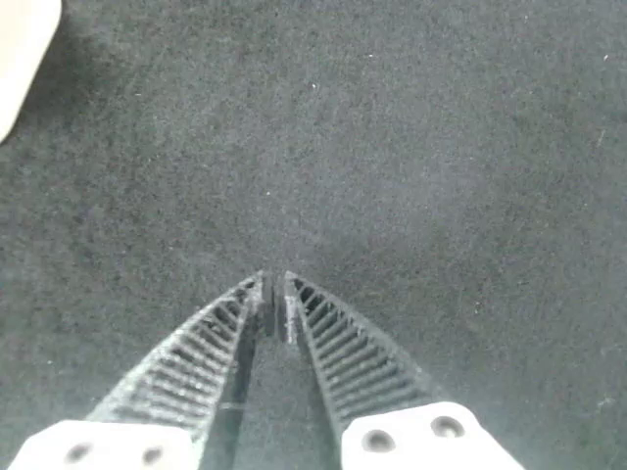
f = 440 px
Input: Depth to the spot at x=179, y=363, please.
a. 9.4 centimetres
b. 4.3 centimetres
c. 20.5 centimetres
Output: a
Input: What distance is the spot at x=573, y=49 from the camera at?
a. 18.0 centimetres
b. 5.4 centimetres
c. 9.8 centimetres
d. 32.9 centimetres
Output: a
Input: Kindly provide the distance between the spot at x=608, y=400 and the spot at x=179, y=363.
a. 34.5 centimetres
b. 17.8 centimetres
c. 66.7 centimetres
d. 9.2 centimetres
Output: b
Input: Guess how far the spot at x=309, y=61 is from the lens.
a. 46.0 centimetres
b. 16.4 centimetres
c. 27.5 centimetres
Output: b
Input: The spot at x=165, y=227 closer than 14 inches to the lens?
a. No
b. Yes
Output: b
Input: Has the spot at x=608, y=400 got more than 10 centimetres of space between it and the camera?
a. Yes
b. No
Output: a
